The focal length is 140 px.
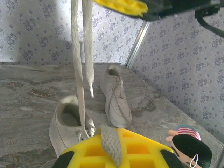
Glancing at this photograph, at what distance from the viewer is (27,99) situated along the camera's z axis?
1.416ft

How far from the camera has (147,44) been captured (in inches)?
36.56

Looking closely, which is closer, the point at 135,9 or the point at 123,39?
the point at 135,9

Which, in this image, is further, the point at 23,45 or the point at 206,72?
the point at 206,72

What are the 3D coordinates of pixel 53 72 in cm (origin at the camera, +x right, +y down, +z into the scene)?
(-26.4, -4.9, 60.0)

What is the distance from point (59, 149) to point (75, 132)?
0.204 ft

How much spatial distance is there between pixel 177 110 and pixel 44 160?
638 mm

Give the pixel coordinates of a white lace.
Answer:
[110,140]

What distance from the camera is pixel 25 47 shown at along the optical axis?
55.8 centimetres

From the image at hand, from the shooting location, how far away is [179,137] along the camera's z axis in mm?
436

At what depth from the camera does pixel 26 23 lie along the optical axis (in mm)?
512

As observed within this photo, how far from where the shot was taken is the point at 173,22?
2.608 ft

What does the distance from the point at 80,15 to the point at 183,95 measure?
0.693m

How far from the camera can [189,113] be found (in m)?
0.777

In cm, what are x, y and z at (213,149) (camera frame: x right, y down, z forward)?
(40.5, 26.4, 55.2)

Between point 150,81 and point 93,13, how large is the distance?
1.814 feet

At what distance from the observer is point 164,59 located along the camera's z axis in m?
0.854

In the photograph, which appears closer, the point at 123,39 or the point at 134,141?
the point at 134,141
